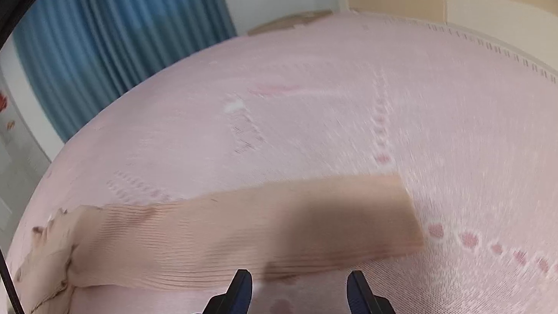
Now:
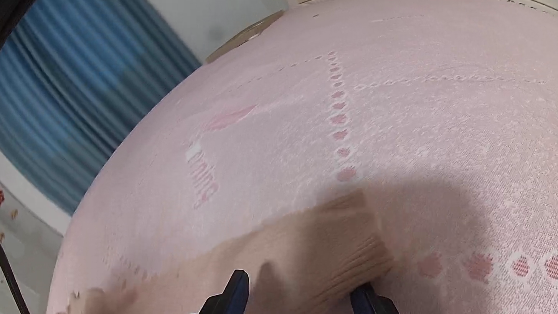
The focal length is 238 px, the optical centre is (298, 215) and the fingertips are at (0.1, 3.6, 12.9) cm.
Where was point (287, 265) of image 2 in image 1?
[330, 217]
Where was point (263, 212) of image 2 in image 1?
[308, 167]
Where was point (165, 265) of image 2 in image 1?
[195, 192]
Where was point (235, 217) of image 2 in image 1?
[281, 166]
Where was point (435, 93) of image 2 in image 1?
[458, 123]
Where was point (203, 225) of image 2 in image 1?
[245, 166]
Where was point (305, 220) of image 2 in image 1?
[350, 182]
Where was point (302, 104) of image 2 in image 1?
[348, 99]
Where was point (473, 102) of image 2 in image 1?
[483, 139]
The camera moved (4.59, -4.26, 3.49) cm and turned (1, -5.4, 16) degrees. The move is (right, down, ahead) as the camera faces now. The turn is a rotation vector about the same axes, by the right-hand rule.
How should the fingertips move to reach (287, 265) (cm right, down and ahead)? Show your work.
Same point in image 1: (330, 217)
Lens distortion: small
Without the rotation = (330, 217) rotated by (-1, 5.4, -16) degrees = (353, 209)
Shift in x = 353 - 287 = 66 px
Pixels from centre = 353 - 298 = 55 px
Depth = (focal length * move right - pixels from centre * move ahead) / shift = (238 * 4.59 - 55 * 3.49) / 66 = (1092.42 - 191.95) / 66 = 900.47 / 66 = 13.6 cm
Right of the camera = (x - centre x) * depth / focal length = (287 - 298) * 13.6 / 238 = -0.6 cm
Down from the camera = (y - centre y) * depth / focal length = (265 - 215) * 13.6 / 238 = 2.9 cm
From the fingertips = (right, down, depth) - fingertips = (-0.6, 2.9, 13.6) - (0.1, 3.6, 12.9) = (-0.7, -0.7, 0.7) cm
Between the fingers? maybe
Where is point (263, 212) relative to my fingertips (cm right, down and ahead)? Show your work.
Same point in image 1: (308, 167)
Lens distortion: small
Without the rotation = (308, 167) rotated by (-1, 5.4, -16) degrees = (317, 167)
Shift in x = 317 - 263 = 54 px
Pixels from centre = 317 - 298 = 19 px
Depth = (focal length * move right - pixels from centre * move ahead) / shift = (238 * 4.59 - 19 * 3.49) / 54 = (1092.42 - 66.31) / 54 = 1026.11 / 54 = 19.0 cm
Right of the camera = (x - centre x) * depth / focal length = (263 - 298) * 19.0 / 238 = -2.8 cm
Down from the camera = (y - centre y) * depth / focal length = (212 - 215) * 19.0 / 238 = -0.2 cm
From the fingertips = (right, down, depth) - fingertips = (-2.8, -0.2, 19.0) - (0.1, 3.6, 12.9) = (-2.9, -3.8, 6.1) cm
Between the fingers? no
